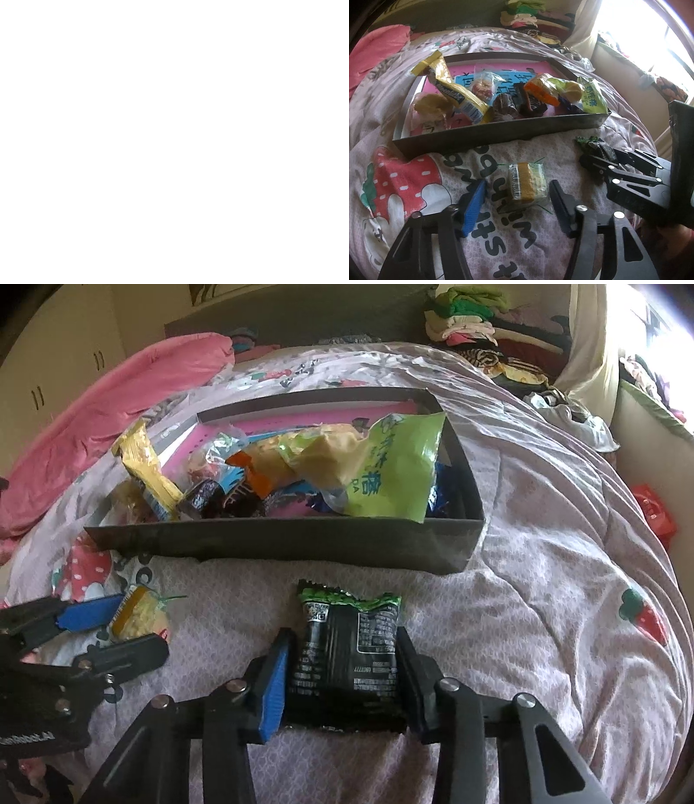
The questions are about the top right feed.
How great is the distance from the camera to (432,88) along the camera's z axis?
17.4cm

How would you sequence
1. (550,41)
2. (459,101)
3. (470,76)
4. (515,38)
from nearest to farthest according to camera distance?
(459,101), (470,76), (515,38), (550,41)

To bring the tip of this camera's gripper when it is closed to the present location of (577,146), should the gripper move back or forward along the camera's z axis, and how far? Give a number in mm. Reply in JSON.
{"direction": "forward", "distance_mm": 35}

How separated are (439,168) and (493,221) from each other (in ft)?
0.22

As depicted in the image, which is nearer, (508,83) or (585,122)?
(585,122)

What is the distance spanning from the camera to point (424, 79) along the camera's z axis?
0.17 m

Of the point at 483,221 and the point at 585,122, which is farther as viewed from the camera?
the point at 585,122

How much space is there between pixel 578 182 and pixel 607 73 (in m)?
1.74

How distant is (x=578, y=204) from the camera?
0.252 ft

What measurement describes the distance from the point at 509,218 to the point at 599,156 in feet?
0.42

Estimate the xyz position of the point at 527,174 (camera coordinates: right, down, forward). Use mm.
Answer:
(7, 22, 109)

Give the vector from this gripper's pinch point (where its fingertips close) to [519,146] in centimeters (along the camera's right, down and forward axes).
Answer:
(0.1, -3.6, 1.2)

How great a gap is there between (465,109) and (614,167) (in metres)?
0.17

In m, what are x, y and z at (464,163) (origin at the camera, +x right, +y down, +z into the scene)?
(-0.050, 0.015, 0.117)

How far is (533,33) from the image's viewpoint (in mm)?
1095

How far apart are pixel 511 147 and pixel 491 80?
9.1cm

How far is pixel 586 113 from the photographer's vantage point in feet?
0.56

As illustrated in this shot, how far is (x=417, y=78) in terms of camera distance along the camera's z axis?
0.14m

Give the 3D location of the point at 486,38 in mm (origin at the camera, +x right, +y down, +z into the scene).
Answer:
(-155, -522, 466)

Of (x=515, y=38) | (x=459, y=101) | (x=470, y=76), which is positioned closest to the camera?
(x=459, y=101)

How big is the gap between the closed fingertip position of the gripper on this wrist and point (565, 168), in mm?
57

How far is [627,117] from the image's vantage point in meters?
0.28

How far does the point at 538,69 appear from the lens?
0.27 m

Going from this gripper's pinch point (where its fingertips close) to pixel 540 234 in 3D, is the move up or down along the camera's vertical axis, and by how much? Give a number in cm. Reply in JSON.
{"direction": "down", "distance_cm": 4.4}

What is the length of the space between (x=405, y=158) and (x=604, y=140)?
0.28m

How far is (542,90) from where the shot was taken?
0.16 meters
